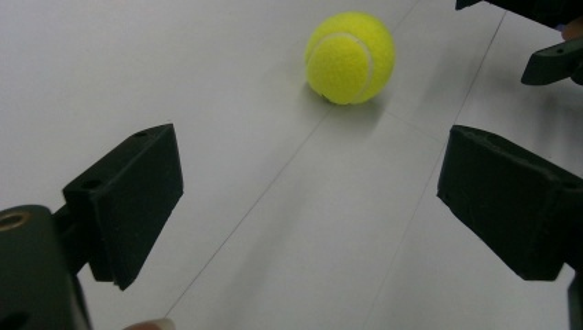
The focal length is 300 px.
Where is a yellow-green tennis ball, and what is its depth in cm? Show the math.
Pixel: (348, 58)
Edges: (304, 58), (393, 58)
Size in the image = 393 - 304 = 89 px
True size ≈ 6.3 cm
Distance = focal length × true size / size in the image = 300 × 6.3 / 89 = 21.2 cm
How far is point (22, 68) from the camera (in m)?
0.220
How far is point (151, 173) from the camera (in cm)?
8.0
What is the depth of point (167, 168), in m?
0.088
